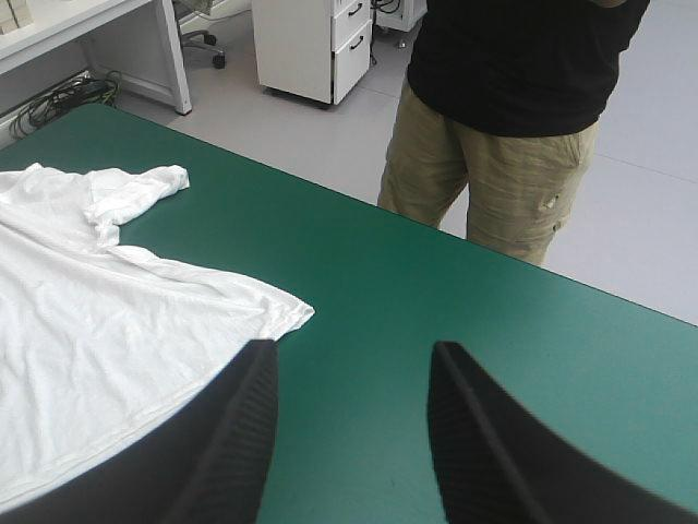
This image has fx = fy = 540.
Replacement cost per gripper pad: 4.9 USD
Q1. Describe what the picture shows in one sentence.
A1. A gripper's two dark fingers are over a green table with a crumpled white cloth on it, while a person in a black top and khaki pants stands on the far side near white office furniture.

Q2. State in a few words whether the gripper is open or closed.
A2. It is open

Q3. The spot at (339, 123) or the spot at (575, 393), which one's closer? Reply in plain English.
A3. The spot at (575, 393) is nearer the lens.

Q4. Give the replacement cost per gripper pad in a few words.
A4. 4.9 USD

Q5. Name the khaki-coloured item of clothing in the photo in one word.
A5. Pants

Q6. From this vantage point, how far off is the shirt at (99, 329)? Round it. Reply in plain English.
A6. About 0.65 m.

